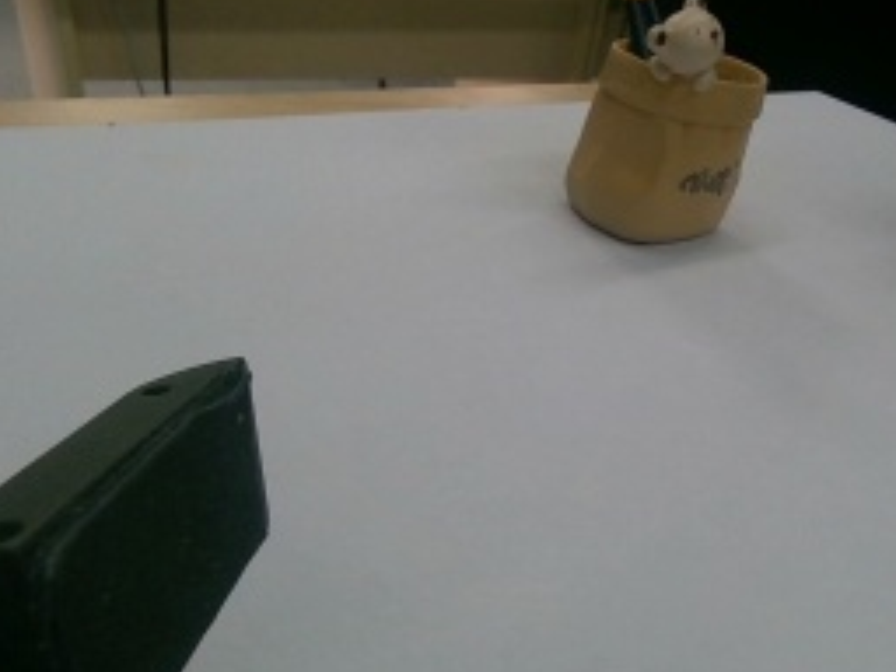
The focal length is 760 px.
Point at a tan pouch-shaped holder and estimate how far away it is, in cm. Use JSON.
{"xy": [663, 141], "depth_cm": 33.1}
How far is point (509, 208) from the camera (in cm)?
36.6
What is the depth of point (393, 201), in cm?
34.9
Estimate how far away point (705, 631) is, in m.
0.185
